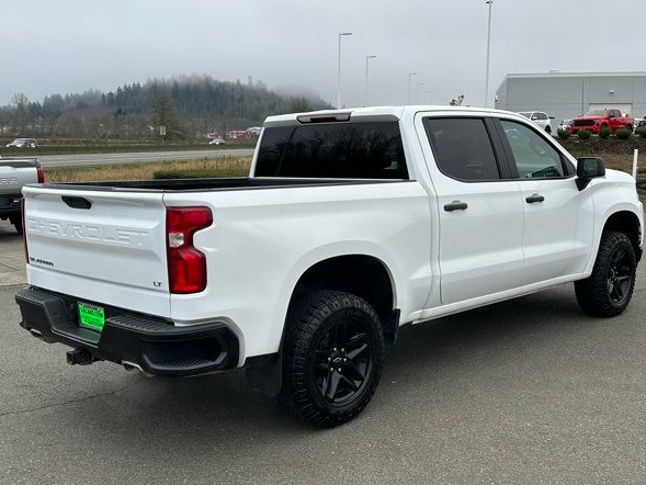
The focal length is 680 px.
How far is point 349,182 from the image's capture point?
4472mm

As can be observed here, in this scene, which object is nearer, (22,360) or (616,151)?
(22,360)

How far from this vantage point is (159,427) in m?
4.07

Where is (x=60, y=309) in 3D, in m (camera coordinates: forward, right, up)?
(3.91, -1.51, -0.39)

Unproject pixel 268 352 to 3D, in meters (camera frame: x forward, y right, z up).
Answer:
(3.57, -0.29, -0.58)

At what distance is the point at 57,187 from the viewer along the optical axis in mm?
4022

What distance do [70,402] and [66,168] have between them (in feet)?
71.0

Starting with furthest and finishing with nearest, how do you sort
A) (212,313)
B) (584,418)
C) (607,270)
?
(607,270) → (584,418) → (212,313)

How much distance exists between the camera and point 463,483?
3305 mm

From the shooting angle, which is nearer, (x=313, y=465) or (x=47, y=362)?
(x=313, y=465)

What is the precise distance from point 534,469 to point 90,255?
2597 mm

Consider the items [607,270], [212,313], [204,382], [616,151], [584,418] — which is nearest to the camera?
[212,313]

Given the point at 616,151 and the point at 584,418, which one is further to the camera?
the point at 616,151

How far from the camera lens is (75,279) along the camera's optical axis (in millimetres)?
3823

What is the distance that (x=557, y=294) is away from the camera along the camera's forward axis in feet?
24.0

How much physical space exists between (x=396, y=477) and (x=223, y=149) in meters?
53.6

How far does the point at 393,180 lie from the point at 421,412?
152cm

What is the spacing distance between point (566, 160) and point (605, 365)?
1.76 m

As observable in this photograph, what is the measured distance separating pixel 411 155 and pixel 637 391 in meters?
2.16

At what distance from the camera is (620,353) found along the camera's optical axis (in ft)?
17.2

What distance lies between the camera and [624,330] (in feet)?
19.2

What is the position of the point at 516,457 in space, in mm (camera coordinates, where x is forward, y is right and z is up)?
(3556, 1022, -1135)

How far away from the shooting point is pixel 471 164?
4861mm
